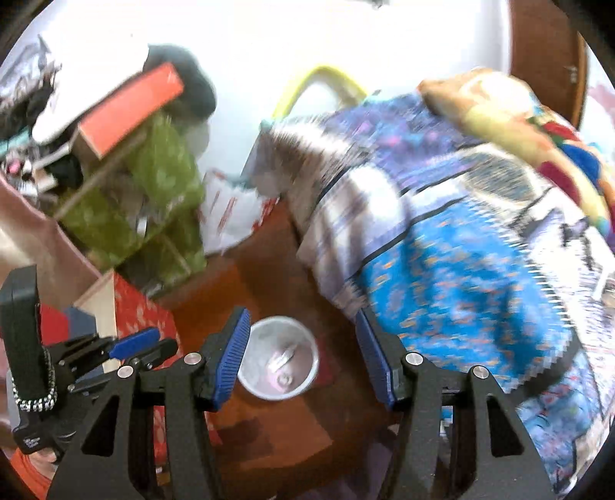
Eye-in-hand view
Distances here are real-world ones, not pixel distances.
- d(the spot at (196, 280), the spot at (300, 360)): 52 cm
- white round bin (x, y): (312, 345)
- the spot at (401, 227) observed depth: 27 cm
